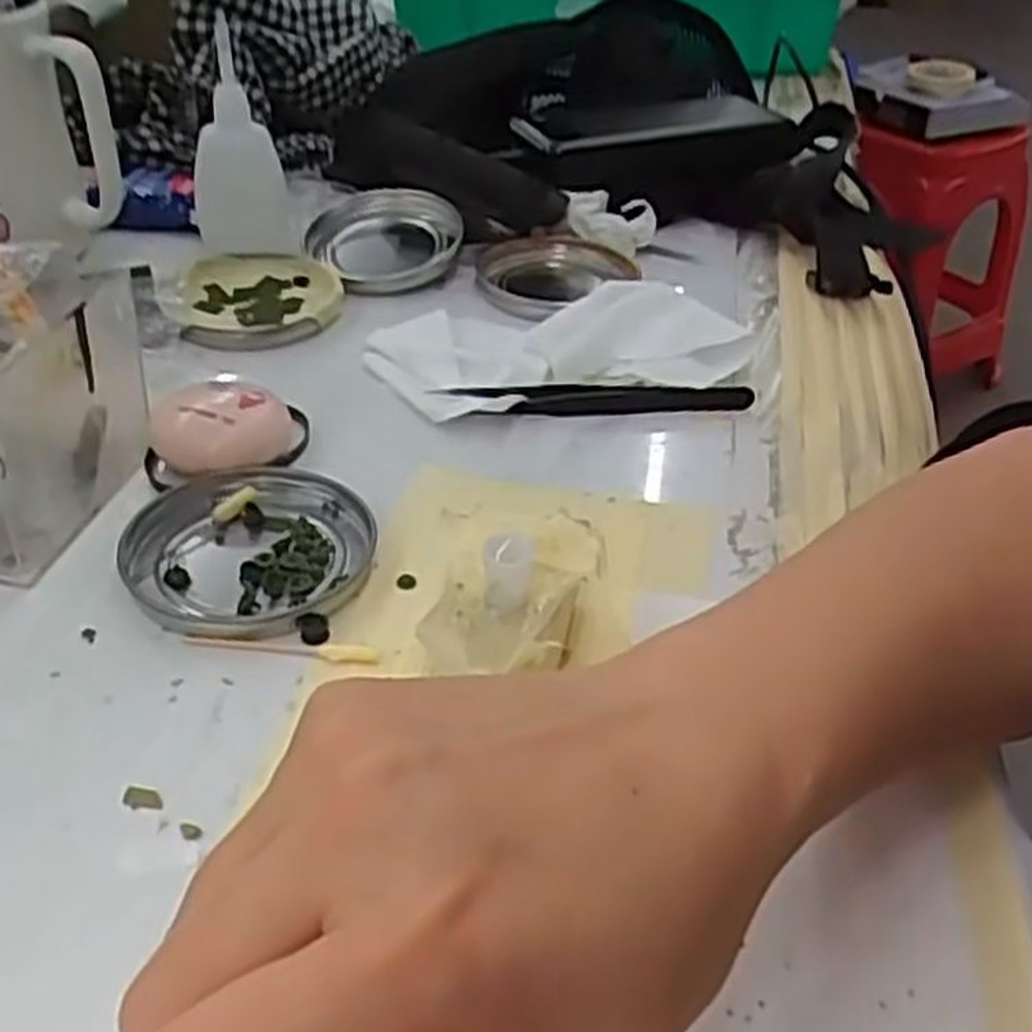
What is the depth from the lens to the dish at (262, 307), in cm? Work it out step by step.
Edge pixels: (157, 298), (343, 300)
Real span parallel to the image plane ~ 8.5 cm
Apparent span = sqrt((343 - 157)**2 + (300 - 298)**2) = 186 px
Focal length ~ 1090 px
Depth = focal length * real span / apparent span = 1090 * 8.5 / 186 = 49.8 cm
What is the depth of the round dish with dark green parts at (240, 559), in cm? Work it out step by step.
Edge pixels: (116, 552), (376, 552)
Real span parallel to the image plane ~ 8.4 cm
Apparent span = 376 - 116 = 260 px
Depth = focal length * real span / apparent span = 1090 * 8.4 / 260 = 35.2 cm
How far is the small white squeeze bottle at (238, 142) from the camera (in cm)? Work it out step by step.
Edge pixels: (218, 9), (277, 254)
Real span parallel to the image plane ~ 12.3 cm
Apparent span = sqrt((277 - 218)**2 + (254 - 9)**2) = 252 px
Depth = focal length * real span / apparent span = 1090 * 12.3 / 252 = 53.2 cm
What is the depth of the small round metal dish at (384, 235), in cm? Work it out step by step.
Edge pixels: (304, 241), (463, 241)
Real span parallel to the image plane ~ 7.9 cm
Apparent span = 463 - 304 = 159 px
Depth = focal length * real span / apparent span = 1090 * 7.9 / 159 = 54.2 cm
